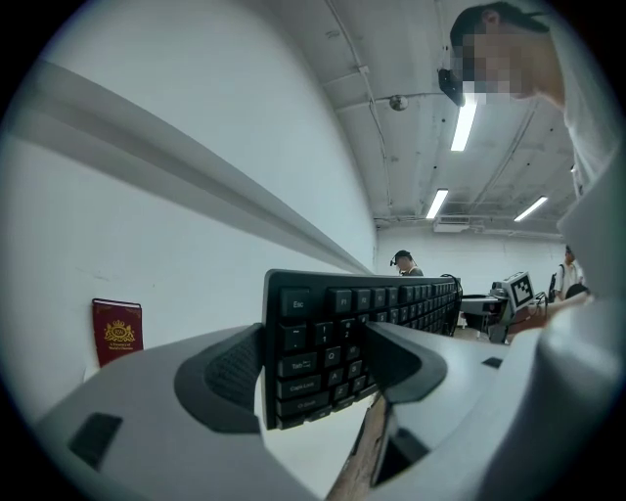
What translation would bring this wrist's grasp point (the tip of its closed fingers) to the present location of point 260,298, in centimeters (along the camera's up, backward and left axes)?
(-20.1, -62.3, 27.0)

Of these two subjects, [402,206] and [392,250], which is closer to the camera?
[402,206]

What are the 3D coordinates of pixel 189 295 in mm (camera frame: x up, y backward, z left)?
(-161, -433, 437)

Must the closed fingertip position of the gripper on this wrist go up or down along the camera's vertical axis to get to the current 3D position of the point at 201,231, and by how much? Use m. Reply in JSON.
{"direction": "up", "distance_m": 0.125}

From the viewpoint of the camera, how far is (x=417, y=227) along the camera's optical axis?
352.8 cm

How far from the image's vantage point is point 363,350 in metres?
0.100

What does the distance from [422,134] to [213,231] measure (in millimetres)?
2716

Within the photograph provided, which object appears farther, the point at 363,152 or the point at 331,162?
the point at 363,152

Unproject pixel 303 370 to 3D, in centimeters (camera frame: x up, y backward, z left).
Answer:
(-8.6, -8.9, 0.5)

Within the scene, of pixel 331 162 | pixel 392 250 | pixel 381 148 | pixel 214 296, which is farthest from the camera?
pixel 392 250

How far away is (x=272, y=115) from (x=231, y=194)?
0.438 metres

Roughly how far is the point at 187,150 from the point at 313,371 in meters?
0.620

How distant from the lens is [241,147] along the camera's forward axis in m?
0.440

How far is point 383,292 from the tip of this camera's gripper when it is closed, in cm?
5.7

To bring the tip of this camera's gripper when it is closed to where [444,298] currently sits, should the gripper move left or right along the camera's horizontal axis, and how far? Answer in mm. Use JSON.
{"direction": "right", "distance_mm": 178}

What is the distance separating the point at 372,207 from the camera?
3311mm

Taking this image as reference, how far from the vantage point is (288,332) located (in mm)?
88

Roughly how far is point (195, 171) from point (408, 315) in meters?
0.714

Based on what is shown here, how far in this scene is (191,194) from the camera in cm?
43.5

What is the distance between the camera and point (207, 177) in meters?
0.479

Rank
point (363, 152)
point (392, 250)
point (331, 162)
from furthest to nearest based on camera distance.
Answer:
point (392, 250) → point (363, 152) → point (331, 162)

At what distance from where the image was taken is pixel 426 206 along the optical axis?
296.3 centimetres

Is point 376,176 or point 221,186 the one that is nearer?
point 221,186

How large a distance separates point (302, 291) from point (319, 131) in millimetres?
1333

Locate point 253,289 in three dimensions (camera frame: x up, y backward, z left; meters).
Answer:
(-0.193, -0.696, 0.282)

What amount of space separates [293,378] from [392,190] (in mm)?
3472

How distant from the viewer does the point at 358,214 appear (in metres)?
2.032
